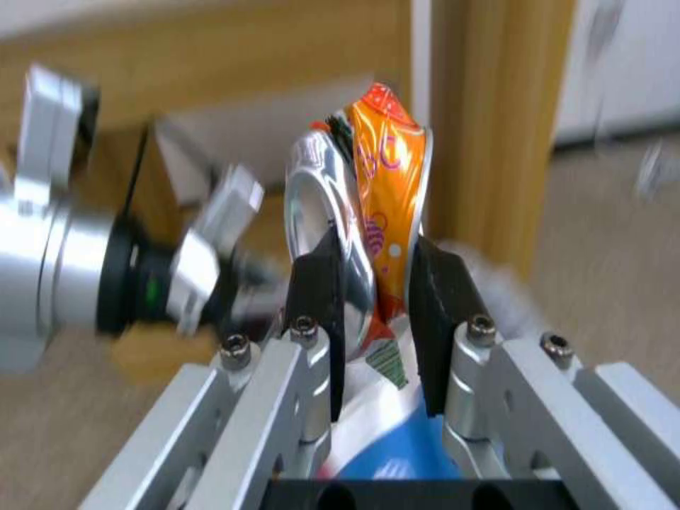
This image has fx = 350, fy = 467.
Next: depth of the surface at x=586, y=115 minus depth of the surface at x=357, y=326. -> 87.1 cm.
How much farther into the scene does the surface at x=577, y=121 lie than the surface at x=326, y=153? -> 87.0 cm.
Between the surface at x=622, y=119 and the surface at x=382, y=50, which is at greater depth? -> The surface at x=622, y=119.
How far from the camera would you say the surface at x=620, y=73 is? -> 94.5 cm.
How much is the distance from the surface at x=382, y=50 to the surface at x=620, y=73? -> 90.3 cm.
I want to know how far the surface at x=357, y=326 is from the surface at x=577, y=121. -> 116.3 cm.
